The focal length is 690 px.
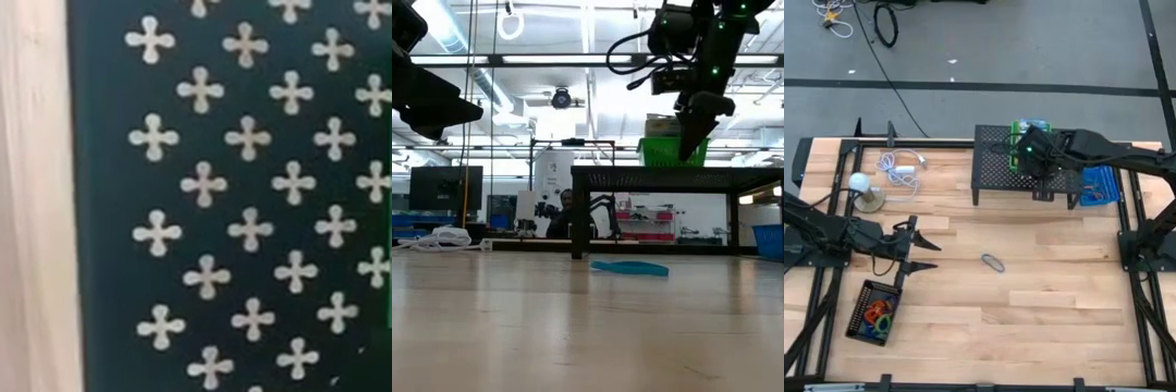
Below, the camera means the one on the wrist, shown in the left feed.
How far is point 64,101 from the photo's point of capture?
247 mm

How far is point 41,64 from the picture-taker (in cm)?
24.6

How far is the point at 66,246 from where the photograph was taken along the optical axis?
24.9 centimetres

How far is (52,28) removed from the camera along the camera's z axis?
24.6 centimetres

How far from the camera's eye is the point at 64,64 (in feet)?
0.81

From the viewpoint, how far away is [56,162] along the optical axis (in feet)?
0.81

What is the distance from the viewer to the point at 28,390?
25.0 cm

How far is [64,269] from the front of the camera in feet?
0.82
